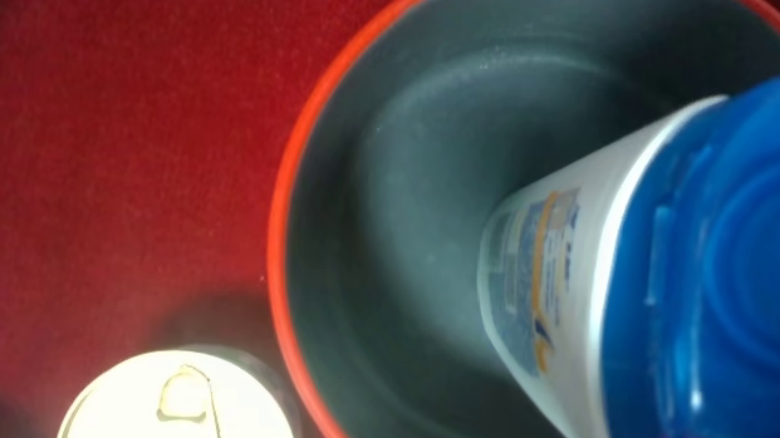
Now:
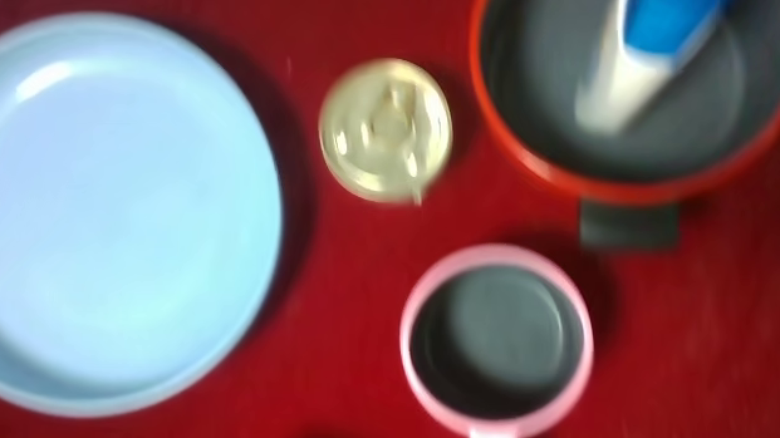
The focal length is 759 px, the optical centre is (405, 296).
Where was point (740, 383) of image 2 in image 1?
out of view
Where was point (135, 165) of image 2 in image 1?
out of view
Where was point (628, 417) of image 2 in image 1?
out of view
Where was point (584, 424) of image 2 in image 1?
out of view
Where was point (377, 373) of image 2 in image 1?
out of view
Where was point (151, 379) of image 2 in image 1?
out of view
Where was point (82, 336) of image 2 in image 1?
out of view
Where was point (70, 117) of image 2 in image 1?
out of view
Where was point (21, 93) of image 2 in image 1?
out of view
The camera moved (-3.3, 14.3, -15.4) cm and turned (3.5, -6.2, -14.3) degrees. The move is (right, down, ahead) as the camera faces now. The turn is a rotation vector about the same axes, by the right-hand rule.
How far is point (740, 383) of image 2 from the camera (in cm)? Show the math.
In image 1: out of view, so can't triangulate
Depth ≈ 37.8 cm
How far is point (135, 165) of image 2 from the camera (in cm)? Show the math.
In image 1: out of view, so can't triangulate
Depth ≈ 41.0 cm
